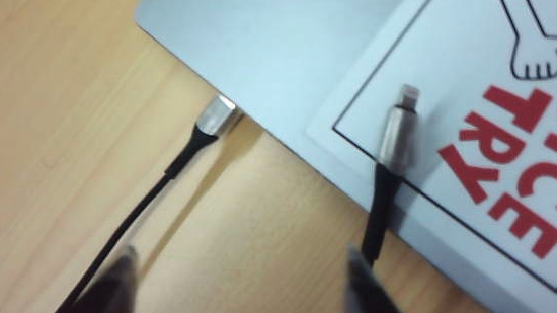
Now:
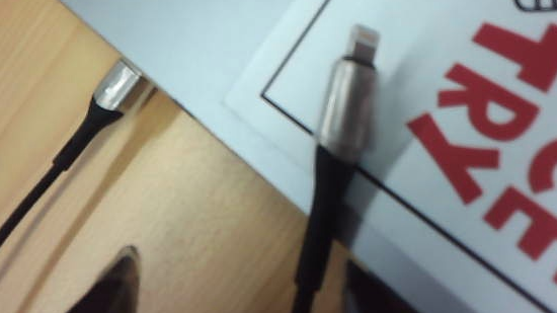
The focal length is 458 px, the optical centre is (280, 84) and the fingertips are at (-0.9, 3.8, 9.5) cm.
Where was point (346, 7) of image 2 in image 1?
[395, 69]
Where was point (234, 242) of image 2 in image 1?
[306, 234]
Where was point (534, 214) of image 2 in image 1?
[520, 210]
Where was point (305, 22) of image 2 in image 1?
[364, 78]
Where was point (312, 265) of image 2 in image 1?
[373, 243]
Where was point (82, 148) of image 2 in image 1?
[185, 163]
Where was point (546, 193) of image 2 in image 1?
[528, 197]
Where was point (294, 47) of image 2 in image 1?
[356, 95]
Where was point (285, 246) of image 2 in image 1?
[345, 236]
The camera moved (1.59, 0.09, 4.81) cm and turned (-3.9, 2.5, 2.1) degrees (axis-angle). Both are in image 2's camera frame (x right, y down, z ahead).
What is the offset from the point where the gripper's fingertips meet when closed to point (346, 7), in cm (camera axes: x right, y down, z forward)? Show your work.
Same point in image 1: (395, 69)
Lens distortion: small
With the camera's turn undone = (395, 69) rotated by (3.9, -2.5, -2.1) degrees = (373, 34)
Parallax in x = 373 - 346 = 27 px
Pixels from centre = 373 - 280 = 93 px
Depth = (focal length * move right - pixels from centre * move ahead) / parallax = (458 * 1.59 - 93 * 4.81) / 27 = (728.22 - 447.33) / 27 = 280.89 / 27 = 10.4 cm
Right of the camera = (x - centre x) * depth / focal length = (346 - 280) * 10.4 / 458 = 1.5 cm
Down from the camera = (y - centre y) * depth / focal length = (7 - 84) * 10.4 / 458 = -1.7 cm
Offset = (right, down, depth) - fingertips = (1.5, -1.7, 10.4) - (-0.9, 3.8, 9.5) = (2.4, -5.5, 0.9) cm
Is that point where the fingertips would close? no
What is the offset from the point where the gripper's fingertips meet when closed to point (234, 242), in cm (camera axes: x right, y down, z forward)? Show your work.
Same point in image 1: (306, 234)
Lens distortion: small
With the camera's turn undone = (306, 234) rotated by (3.9, -2.5, -2.1) degrees = (290, 199)
Parallax in x = 290 - 234 = 56 px
Pixels from centre = 290 - 280 = 10 px
Depth = (focal length * move right - pixels from centre * move ahead) / parallax = (458 * 1.59 - 10 * 4.81) / 56 = (728.22 - 48.1) / 56 = 680.12 / 56 = 12.1 cm
Right of the camera = (x - centre x) * depth / focal length = (234 - 280) * 12.1 / 458 = -1.2 cm
Down from the camera = (y - centre y) * depth / focal length = (242 - 84) * 12.1 / 458 = 4.2 cm
Offset = (right, down, depth) - fingertips = (-1.2, 4.2, 12.1) - (-0.9, 3.8, 9.5) = (-0.3, 0.4, 2.6) cm
Is that point where the fingertips would close? no
